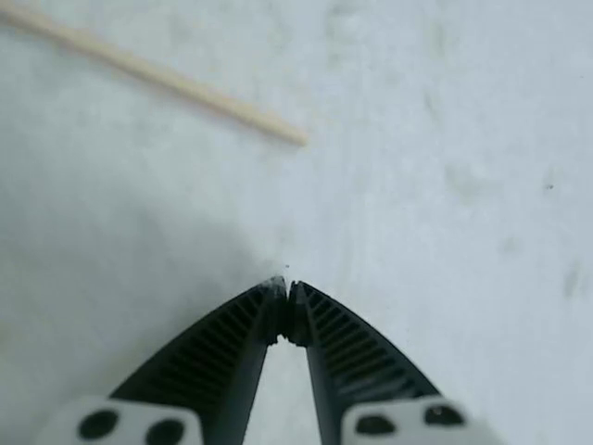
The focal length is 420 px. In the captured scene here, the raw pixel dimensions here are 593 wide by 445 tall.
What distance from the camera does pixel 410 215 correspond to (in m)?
0.166

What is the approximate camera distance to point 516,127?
0.605 feet

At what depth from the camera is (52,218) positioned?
4.98 inches

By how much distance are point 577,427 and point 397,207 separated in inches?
5.46

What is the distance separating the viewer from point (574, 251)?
19.4 centimetres

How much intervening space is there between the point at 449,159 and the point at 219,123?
0.312 ft

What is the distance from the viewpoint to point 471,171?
178 mm

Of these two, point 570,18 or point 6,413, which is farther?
point 570,18

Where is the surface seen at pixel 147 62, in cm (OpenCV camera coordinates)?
(-5.1, -5.2, 13.6)

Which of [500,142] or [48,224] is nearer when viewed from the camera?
[48,224]

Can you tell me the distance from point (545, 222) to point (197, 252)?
152mm

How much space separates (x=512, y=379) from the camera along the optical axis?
181 mm

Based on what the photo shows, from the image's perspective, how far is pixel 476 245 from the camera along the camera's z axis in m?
0.176

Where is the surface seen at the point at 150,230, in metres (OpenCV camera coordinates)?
(-0.050, 0.002, 0.136)

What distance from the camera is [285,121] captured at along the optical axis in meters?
0.151

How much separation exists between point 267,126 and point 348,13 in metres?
0.055

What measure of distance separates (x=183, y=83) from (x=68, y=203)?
5.3 centimetres

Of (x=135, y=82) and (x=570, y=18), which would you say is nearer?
(x=135, y=82)

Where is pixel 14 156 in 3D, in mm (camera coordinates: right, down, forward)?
(-86, -20, 123)

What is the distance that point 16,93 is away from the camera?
12.4 cm

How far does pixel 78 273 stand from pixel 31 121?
0.156 feet
